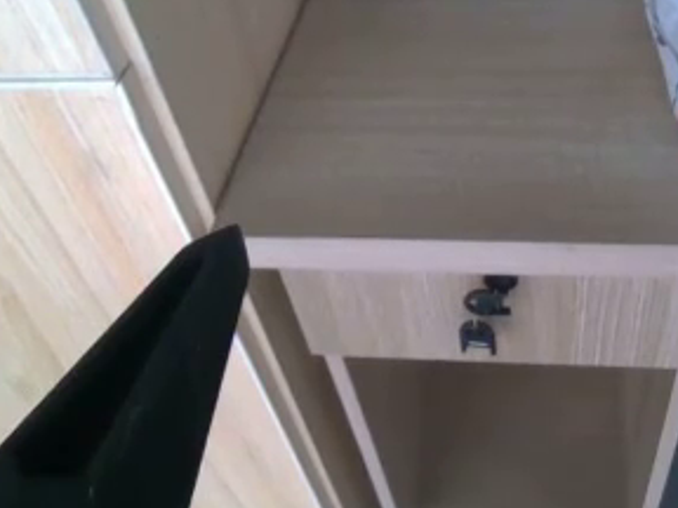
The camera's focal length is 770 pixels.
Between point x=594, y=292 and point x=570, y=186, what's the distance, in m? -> 0.071 metres.
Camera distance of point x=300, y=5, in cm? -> 64.0 centimetres.
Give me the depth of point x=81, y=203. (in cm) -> 48.9 centimetres.
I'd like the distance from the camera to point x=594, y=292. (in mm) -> 480 millimetres.
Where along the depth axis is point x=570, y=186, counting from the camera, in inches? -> 18.3 inches.
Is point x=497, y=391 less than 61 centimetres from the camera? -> No.
